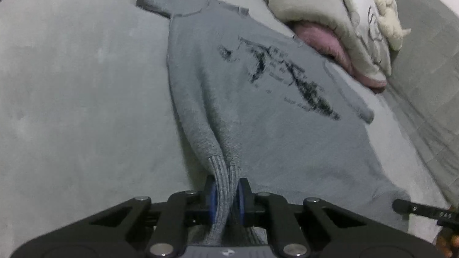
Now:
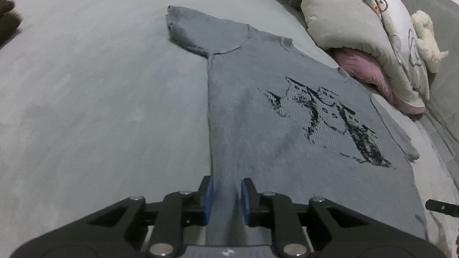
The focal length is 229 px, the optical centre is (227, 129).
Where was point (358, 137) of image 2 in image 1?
[305, 90]
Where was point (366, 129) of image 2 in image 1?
[315, 85]
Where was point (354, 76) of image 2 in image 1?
[310, 45]
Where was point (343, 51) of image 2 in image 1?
[301, 23]
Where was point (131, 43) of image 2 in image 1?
[104, 5]
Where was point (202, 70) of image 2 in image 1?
[164, 27]
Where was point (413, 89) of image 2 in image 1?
[374, 62]
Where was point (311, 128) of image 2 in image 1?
[256, 75]
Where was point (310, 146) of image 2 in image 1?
[255, 87]
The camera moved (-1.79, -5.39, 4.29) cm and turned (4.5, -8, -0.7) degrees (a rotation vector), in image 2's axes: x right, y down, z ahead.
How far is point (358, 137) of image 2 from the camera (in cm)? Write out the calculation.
In image 1: (305, 90)
Lens distortion: too large to triangulate
Depth by eye ≈ 34.4 cm
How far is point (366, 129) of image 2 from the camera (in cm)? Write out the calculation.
In image 1: (315, 85)
Lens distortion: too large to triangulate
Depth by eye ≈ 38.7 cm
